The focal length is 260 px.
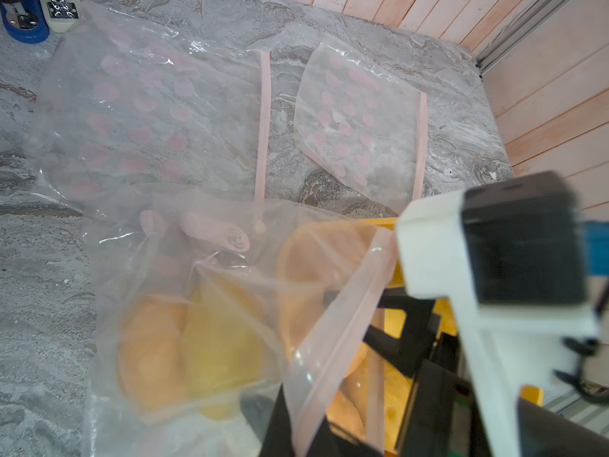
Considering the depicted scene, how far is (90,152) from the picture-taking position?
0.897 ft

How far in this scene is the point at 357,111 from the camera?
42.9 cm

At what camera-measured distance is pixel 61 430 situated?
211 millimetres

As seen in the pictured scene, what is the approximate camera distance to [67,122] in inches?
10.74

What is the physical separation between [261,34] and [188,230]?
12.32 inches

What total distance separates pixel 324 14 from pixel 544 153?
53.4 centimetres

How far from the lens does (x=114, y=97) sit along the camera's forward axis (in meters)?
0.297

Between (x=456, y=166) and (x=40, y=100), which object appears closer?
(x=40, y=100)

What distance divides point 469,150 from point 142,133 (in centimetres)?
56.1

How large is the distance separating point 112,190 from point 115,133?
0.066 m

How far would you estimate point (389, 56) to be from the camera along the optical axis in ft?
1.645

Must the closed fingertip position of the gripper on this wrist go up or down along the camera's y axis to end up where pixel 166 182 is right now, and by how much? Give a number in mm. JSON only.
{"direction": "up", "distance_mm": 101}

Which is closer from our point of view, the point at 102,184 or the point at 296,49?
the point at 102,184

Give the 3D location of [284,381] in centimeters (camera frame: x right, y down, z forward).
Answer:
(-0.6, 4.6, 8.1)

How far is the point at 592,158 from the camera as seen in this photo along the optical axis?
50.7cm

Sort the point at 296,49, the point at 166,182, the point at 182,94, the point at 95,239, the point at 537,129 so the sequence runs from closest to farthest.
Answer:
the point at 95,239 → the point at 166,182 → the point at 182,94 → the point at 296,49 → the point at 537,129

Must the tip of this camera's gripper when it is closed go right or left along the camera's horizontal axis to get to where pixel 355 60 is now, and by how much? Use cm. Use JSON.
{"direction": "right", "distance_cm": 9.2}

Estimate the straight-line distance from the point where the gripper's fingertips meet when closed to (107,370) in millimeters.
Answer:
238

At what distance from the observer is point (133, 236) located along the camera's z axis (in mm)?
268

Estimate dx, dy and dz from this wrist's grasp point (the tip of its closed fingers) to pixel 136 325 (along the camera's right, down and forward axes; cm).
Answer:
(-16.3, 3.7, 15.1)

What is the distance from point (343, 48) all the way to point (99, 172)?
16.19 inches

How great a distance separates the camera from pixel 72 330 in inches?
9.07

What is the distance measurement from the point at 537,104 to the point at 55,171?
84.7 cm

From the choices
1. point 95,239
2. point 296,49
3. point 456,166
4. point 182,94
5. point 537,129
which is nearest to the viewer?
point 95,239

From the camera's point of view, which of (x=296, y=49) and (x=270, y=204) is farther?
(x=296, y=49)

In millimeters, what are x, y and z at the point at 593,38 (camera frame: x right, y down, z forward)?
(535, -329, 496)

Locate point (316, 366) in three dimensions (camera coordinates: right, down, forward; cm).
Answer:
(0.4, 4.2, 8.2)
